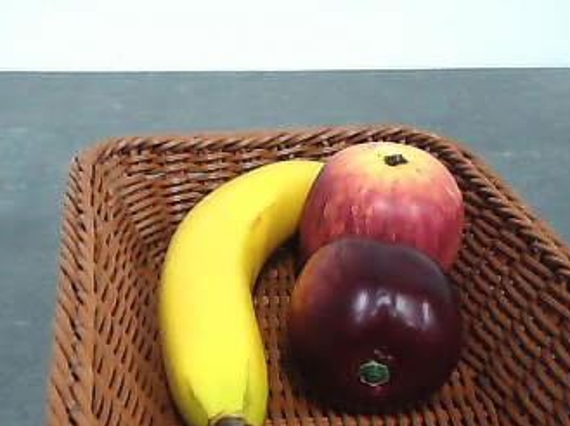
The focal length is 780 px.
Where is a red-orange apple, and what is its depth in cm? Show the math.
Location: (383, 200)
Edges: (308, 193), (463, 210)
Size in pixels = √((463 - 308)² + (210 - 193)²) = 156 px
Physical size ≈ 6.6 cm
Depth = focal length · physical size / size in pixels = 780 · 6.6 / 156 = 33.0 cm
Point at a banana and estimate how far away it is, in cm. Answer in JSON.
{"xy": [215, 305], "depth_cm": 29.4}
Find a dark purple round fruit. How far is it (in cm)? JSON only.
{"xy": [375, 322], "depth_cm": 27.6}
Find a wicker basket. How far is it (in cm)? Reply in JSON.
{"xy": [113, 409], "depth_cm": 24.9}
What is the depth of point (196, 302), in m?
0.295
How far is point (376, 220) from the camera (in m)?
0.320
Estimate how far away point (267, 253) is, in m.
0.370
